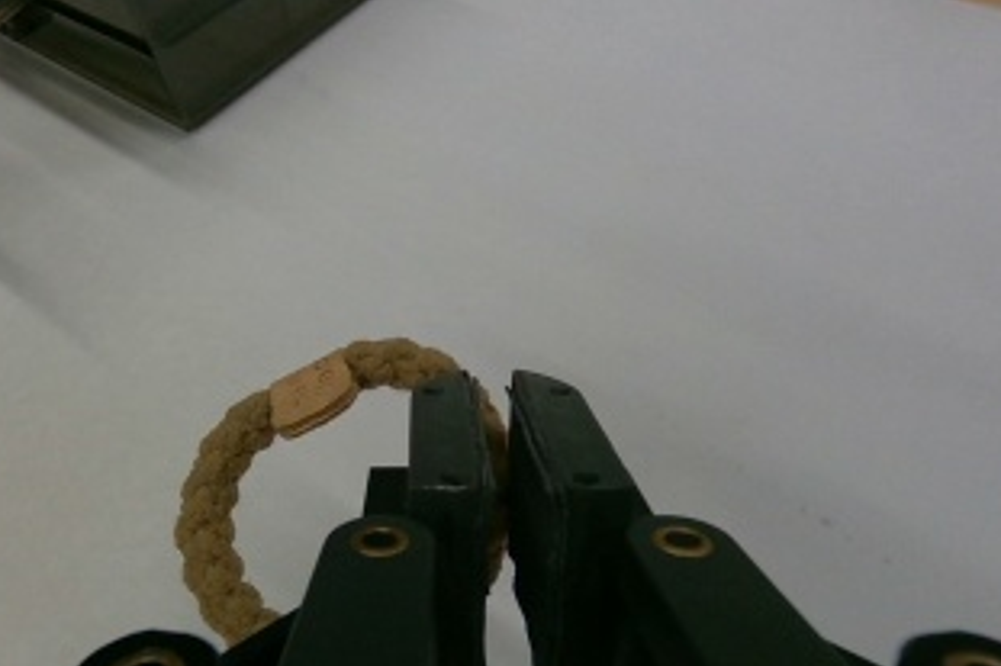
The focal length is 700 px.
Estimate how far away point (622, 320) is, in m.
0.211
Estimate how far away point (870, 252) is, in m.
0.216
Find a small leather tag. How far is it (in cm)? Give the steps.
Position in the image: (313, 390)
Edge pixels: (272, 416), (350, 377)
Size in the image = √((350 − 272)² + (416 − 377)²) = 87 px
Actual size ≈ 1.2 cm
Depth = focal length × actual size ÷ size in the image = 700 × 1.2 ÷ 87 = 9.7 cm
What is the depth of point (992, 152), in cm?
23.4
